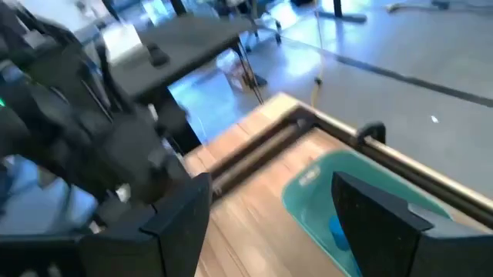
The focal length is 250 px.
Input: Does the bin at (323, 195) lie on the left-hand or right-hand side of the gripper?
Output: Right.
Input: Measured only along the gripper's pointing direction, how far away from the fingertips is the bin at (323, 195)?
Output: 296 millimetres.
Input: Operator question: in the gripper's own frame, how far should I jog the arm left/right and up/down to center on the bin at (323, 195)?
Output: Right by 122 millimetres, then down by 203 millimetres.
